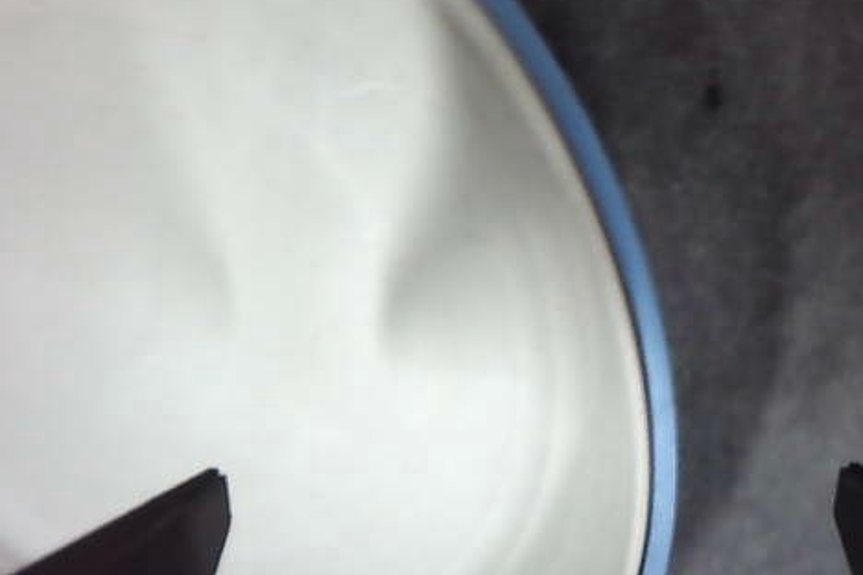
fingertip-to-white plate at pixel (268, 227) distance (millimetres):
70
